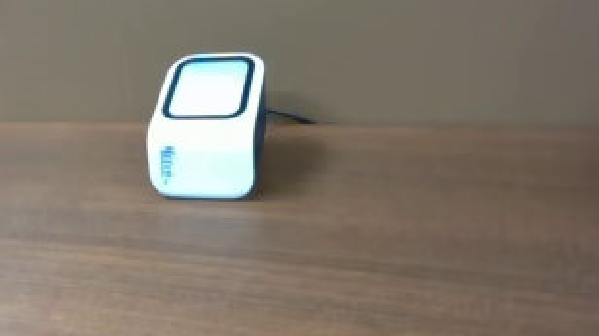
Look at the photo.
### Depth check: which is nearer the camera, the surface at (306, 107) or the surface at (405, 191)?
The surface at (405, 191), by the look of it.

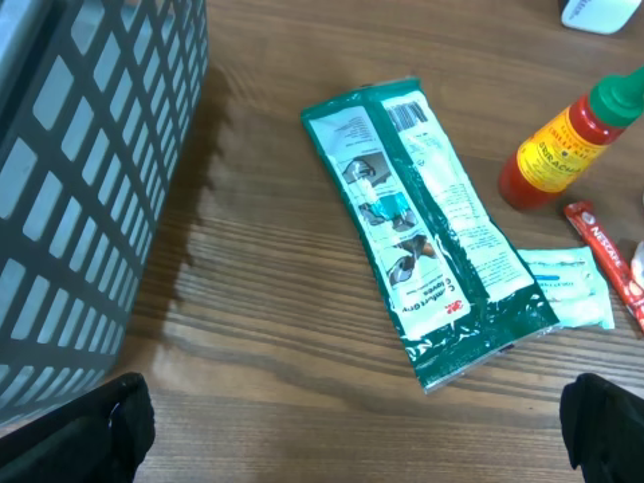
### Depth check: which is nearer the camera, the surface at (342, 31) or the surface at (57, 454)?
The surface at (57, 454), by the look of it.

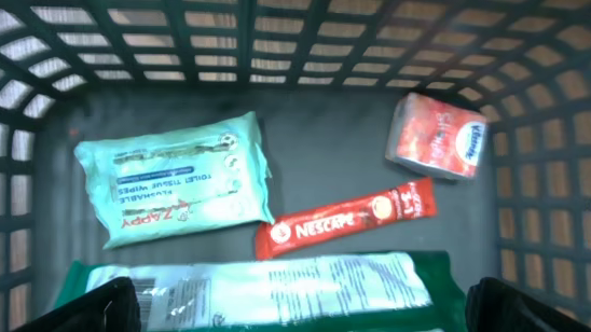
### Depth check: which is nearer the camera, the surface at (122, 163) or the surface at (273, 136)?
The surface at (122, 163), by the look of it.

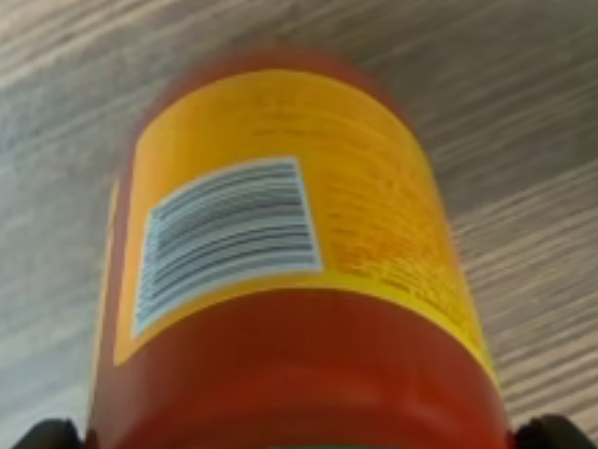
### Depth check: which is nearer the camera, the surface at (455, 137) or the surface at (364, 314)?
The surface at (364, 314), by the look of it.

